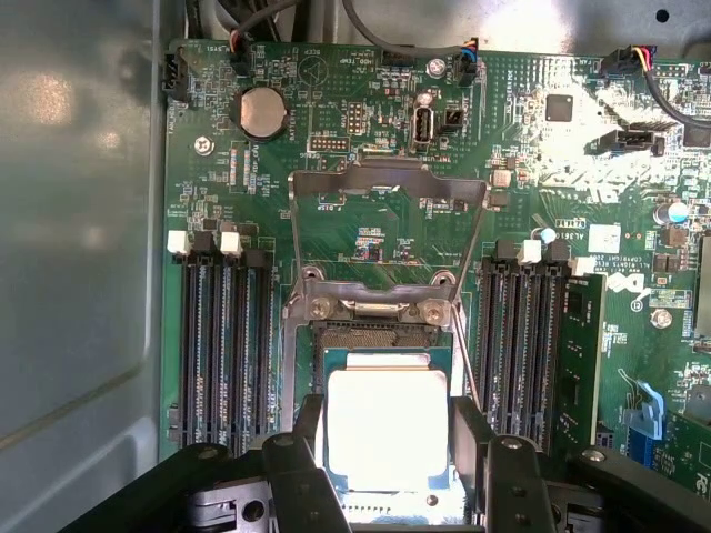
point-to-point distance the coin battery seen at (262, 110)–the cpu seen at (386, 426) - 129 mm
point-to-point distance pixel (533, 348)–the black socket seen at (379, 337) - 64 mm
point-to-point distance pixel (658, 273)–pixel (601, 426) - 69 mm
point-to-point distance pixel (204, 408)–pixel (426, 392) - 102 mm
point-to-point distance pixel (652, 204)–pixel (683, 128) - 34 mm
